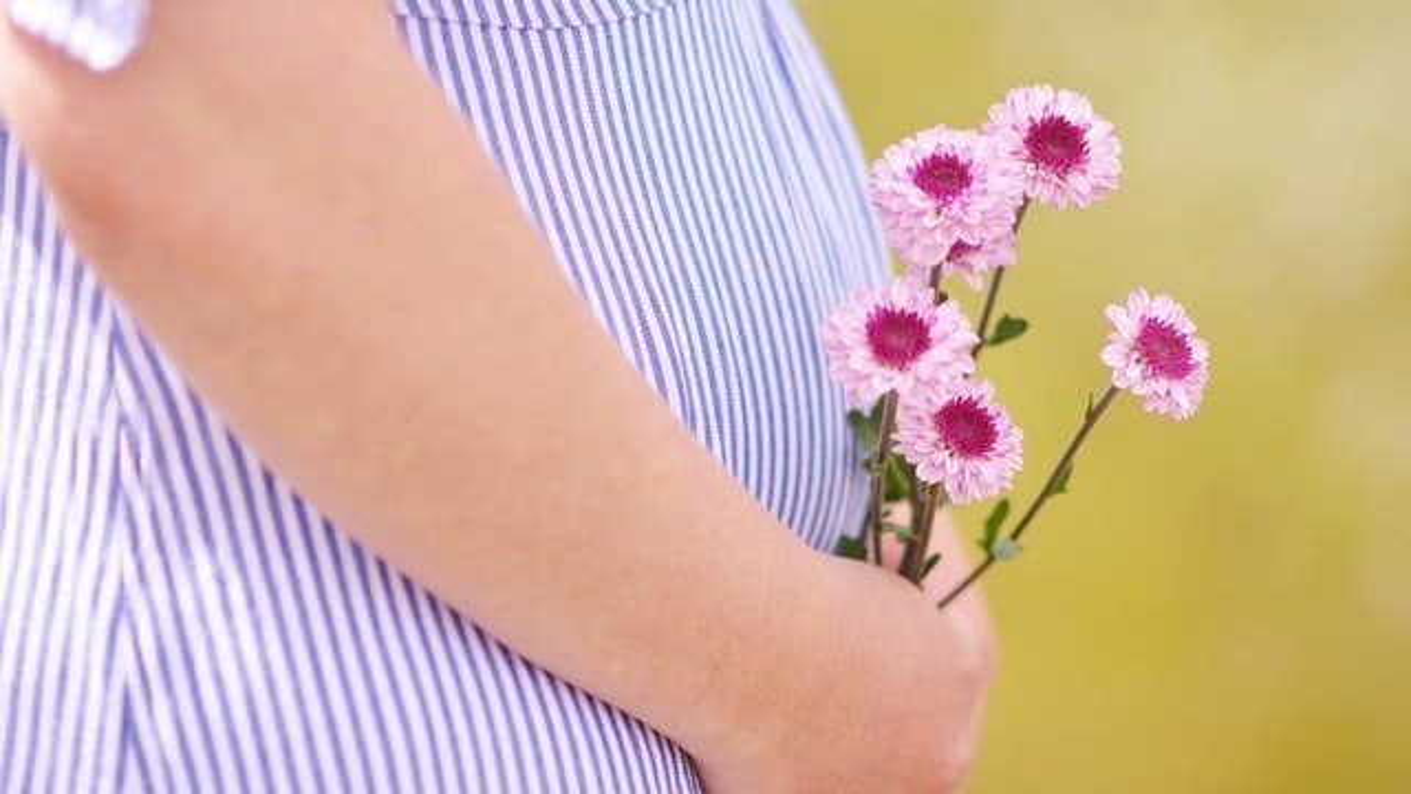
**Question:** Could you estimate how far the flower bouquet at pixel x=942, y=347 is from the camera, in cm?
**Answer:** 80.1

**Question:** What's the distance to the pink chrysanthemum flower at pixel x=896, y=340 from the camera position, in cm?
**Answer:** 80.6

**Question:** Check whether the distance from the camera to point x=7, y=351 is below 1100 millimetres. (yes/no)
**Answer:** yes

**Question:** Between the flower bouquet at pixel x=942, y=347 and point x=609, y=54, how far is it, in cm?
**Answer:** 13.1

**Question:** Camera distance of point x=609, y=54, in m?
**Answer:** 0.825

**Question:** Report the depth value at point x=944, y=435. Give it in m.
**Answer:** 0.820

